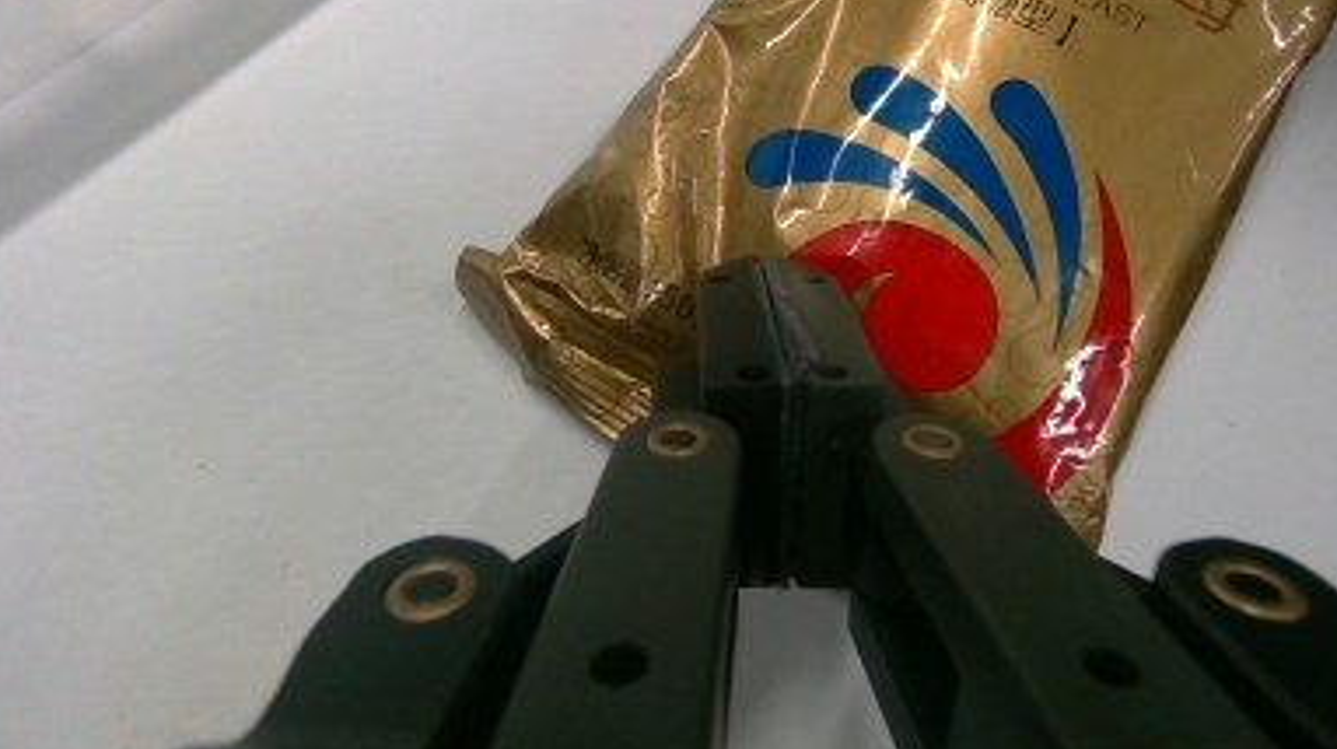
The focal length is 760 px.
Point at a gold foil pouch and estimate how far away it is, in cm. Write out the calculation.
Pixel: (953, 113)
Opposite edges: (690, 35), (1203, 276)
Span in the image = sqrt((1203 - 690)^2 + (276 - 35)^2) = 567 px
Physical span: about 7.6 cm
Distance = focal length * physical span / span in the image = 760 * 7.6 / 567 = 10.2 cm
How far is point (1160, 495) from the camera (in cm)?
10.8
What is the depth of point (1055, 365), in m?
0.10
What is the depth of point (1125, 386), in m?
0.10
